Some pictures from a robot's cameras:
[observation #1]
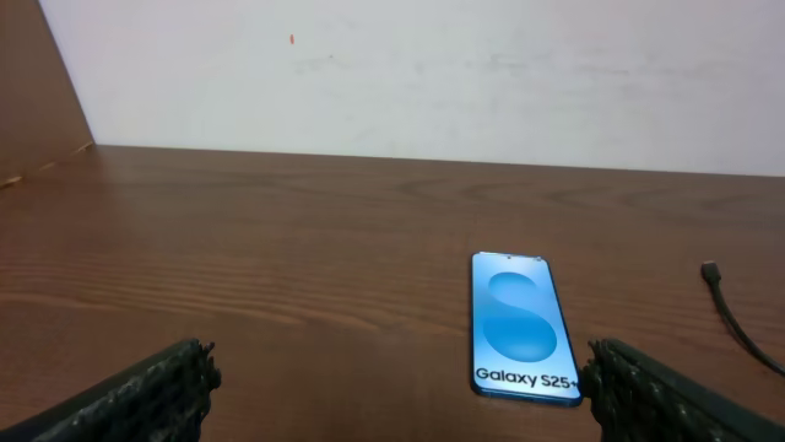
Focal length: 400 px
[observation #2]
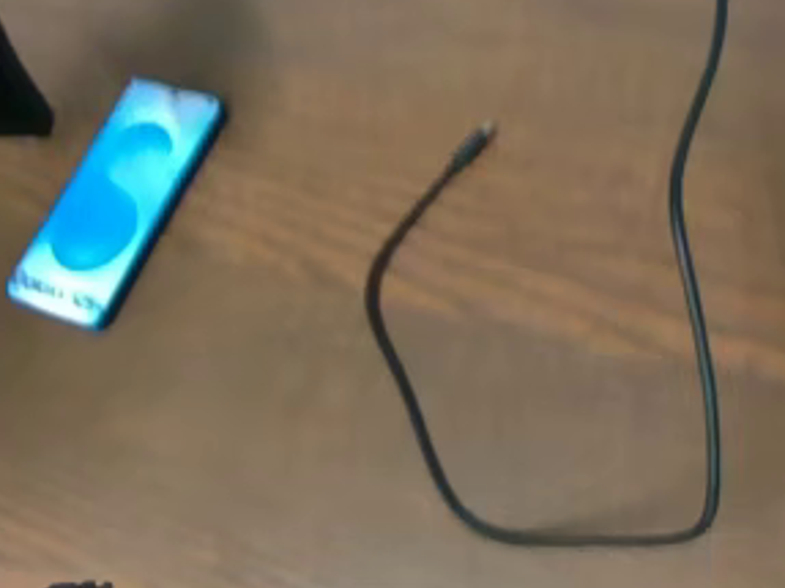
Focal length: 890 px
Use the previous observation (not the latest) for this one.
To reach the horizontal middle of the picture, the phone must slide left.
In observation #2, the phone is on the left.
